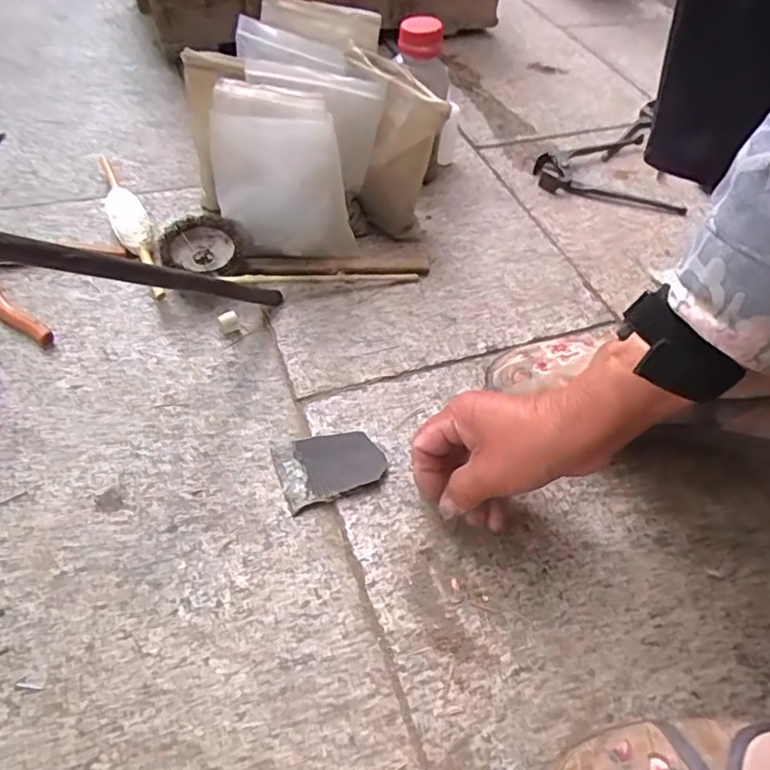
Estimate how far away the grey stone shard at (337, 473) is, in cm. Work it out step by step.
Endpoints: (283, 493), (383, 453)
Physical size ≈ 7.7 cm
Size in pixels = sqrt((383 - 283)^2 + (493 - 453)^2) = 108 px
Focal length ≈ 590 px
Depth = focal length * physical size / size in pixels = 590 * 7.7 / 108 = 42.1 cm
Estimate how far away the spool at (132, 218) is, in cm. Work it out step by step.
Endpoints: (100, 161), (165, 293)
Physical size ≈ 14.2 cm
Size in pixels = sqrt((165 - 100)^2 + (293 - 161)^2) = 147 px
Depth = focal length * physical size / size in pixels = 590 * 14.2 / 147 = 57.0 cm
